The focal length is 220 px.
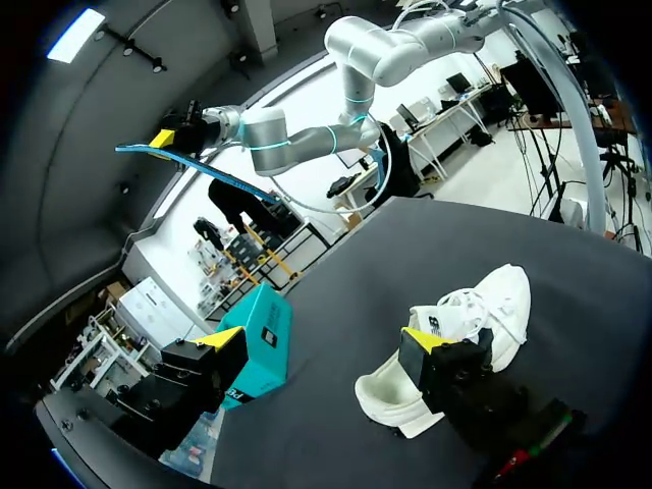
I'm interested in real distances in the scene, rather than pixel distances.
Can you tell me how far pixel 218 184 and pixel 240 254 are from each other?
1.154 meters

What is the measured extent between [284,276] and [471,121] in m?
4.757

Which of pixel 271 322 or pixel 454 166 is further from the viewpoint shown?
pixel 454 166

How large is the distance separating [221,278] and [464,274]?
12.281ft

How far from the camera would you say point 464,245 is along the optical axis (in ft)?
1.357

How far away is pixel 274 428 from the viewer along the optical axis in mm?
344

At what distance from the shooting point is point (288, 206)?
283.4cm

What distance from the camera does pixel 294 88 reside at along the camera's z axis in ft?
9.024

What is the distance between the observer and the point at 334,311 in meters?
0.603

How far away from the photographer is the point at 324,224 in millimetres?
3418

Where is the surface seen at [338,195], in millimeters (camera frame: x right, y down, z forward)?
(190, -713, 2742)

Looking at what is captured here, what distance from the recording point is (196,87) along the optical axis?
194.5 centimetres

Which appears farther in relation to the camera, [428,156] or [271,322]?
[428,156]

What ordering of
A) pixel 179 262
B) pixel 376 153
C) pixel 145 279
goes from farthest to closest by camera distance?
1. pixel 179 262
2. pixel 145 279
3. pixel 376 153

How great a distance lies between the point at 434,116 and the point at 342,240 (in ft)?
10.407

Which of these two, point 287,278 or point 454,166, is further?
point 287,278

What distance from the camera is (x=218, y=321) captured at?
3.360m

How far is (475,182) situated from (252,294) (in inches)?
99.10

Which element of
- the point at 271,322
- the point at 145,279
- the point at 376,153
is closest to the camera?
the point at 271,322

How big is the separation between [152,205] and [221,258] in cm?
158.3

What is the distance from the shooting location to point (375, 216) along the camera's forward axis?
1.014m

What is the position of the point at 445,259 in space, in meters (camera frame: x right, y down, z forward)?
(0.273, 0.021, 0.430)

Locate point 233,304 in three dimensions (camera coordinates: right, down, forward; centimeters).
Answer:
(-166.3, 100.1, 363.2)
